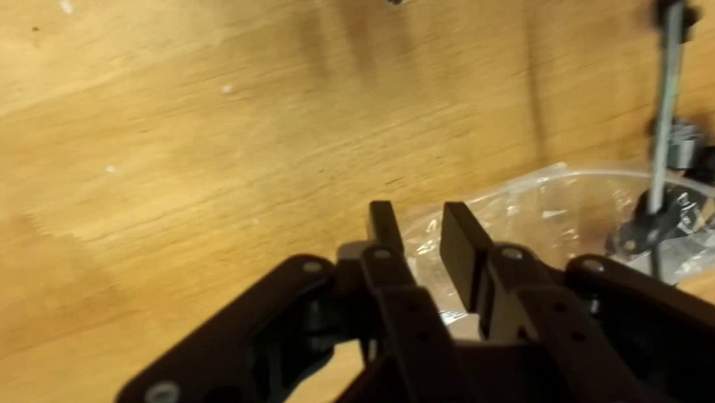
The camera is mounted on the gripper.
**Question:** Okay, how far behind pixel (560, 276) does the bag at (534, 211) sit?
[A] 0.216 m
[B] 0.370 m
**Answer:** A

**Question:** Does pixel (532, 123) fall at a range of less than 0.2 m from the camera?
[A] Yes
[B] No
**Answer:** B

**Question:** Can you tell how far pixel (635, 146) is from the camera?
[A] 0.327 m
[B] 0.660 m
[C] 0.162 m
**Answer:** A

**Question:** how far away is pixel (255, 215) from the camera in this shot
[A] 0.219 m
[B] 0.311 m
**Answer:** B

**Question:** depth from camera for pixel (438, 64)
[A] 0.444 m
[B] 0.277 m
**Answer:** B

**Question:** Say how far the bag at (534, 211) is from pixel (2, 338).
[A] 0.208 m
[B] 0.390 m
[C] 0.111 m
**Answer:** B

